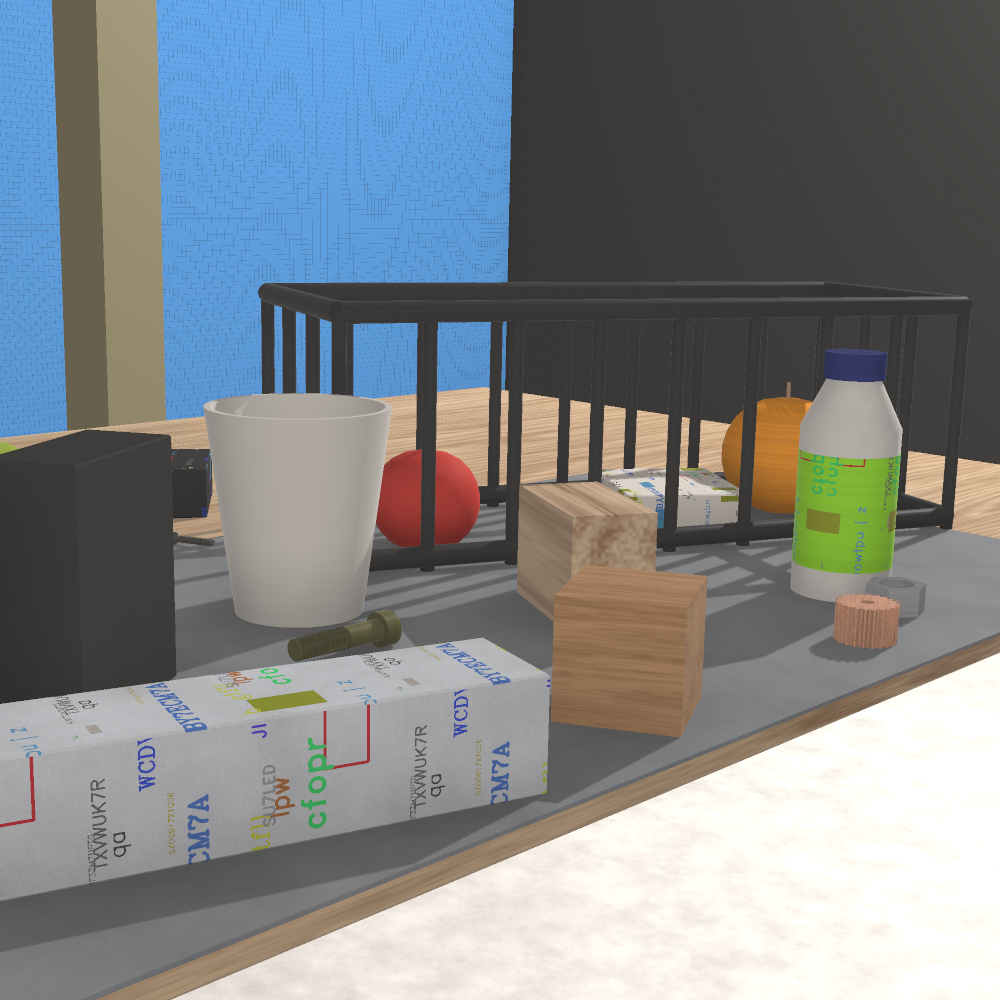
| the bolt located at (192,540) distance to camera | 82.8 cm |
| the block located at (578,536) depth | 67.2 cm |
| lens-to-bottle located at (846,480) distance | 73.2 cm |
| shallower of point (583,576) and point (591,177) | point (583,576) |
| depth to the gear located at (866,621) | 66.7 cm |
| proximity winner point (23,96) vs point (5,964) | point (5,964) |
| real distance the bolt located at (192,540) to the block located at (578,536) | 25.7 cm |
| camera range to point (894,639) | 67.3 cm |
